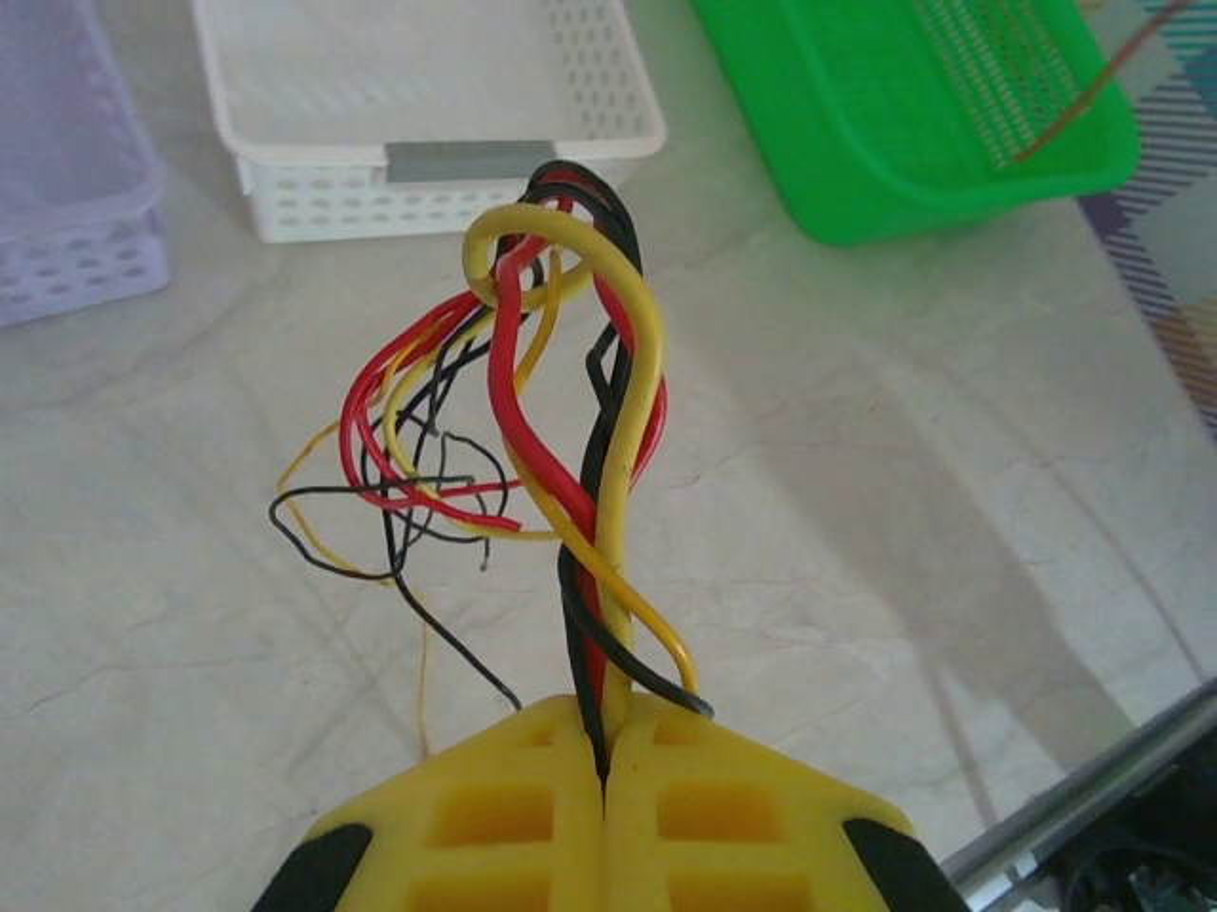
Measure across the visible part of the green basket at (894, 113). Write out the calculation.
Actual span ≈ 26.3 cm
Edges: (750, 122), (1134, 122)
Span in the image = 1134 - 750 = 384 px
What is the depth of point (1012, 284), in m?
0.562
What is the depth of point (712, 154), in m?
0.500
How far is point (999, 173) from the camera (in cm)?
57.0
